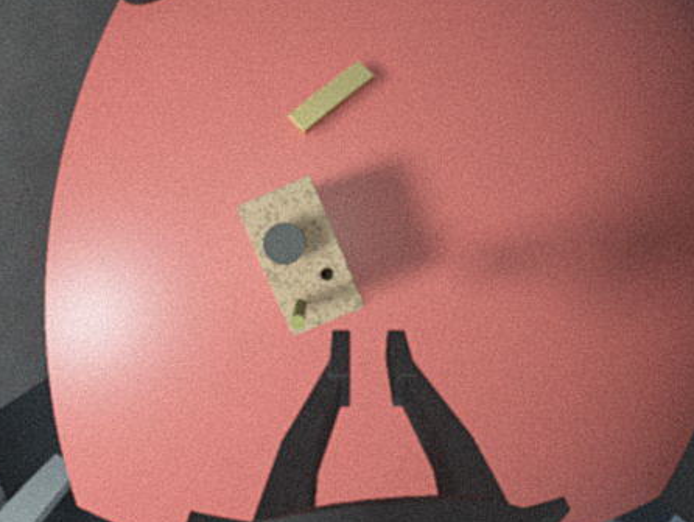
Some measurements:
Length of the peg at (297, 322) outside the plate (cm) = 3.8
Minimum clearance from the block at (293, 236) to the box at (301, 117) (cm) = 4.0
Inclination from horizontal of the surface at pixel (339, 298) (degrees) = 0
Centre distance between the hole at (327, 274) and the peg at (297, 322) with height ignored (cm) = 2.4
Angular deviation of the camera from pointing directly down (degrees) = 8
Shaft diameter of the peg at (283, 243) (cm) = 2.3
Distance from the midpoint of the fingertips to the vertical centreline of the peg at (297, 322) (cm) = 3.8
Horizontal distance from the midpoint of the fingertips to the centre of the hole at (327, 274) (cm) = 3.8
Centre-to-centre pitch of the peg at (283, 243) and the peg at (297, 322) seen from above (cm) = 3.7
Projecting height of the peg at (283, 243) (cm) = 1.2
